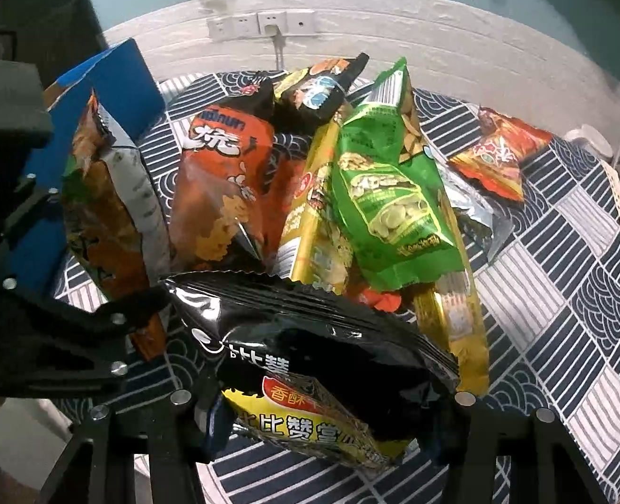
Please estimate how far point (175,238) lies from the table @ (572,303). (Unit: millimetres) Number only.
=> 316
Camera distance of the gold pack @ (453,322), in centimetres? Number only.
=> 15.1
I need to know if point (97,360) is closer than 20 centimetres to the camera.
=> Yes.
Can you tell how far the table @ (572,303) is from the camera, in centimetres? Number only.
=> 17.5
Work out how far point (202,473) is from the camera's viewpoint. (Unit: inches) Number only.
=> 4.8
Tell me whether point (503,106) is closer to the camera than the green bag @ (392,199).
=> No.
